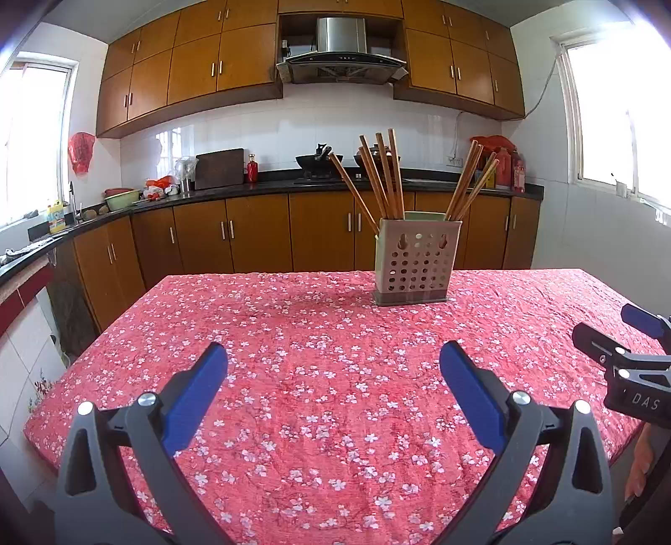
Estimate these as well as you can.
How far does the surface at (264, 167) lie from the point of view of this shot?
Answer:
1876 millimeters
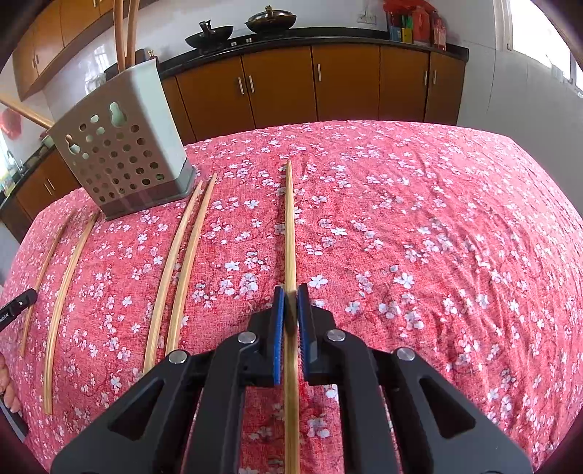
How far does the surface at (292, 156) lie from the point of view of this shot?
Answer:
239 millimeters
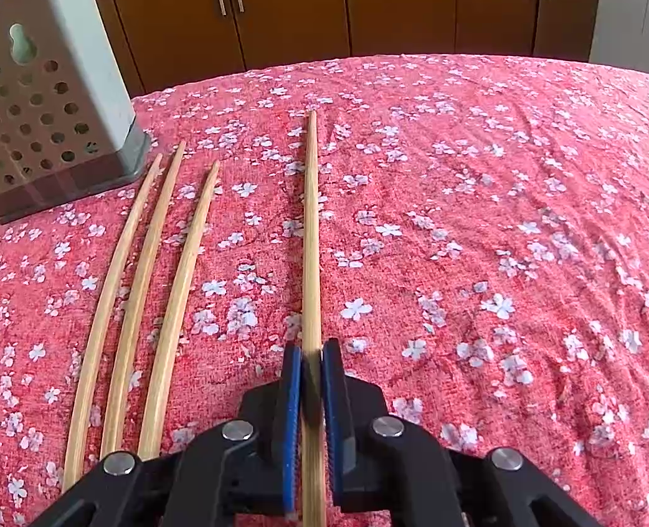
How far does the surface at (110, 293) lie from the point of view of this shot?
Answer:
155 millimeters
